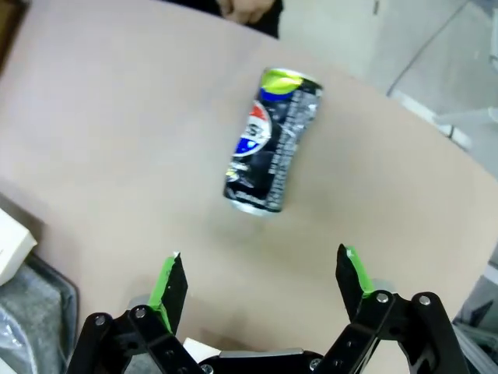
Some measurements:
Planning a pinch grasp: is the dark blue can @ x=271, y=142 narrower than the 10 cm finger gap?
yes
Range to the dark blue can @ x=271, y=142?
20.8 cm
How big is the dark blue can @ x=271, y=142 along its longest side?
11.1 cm
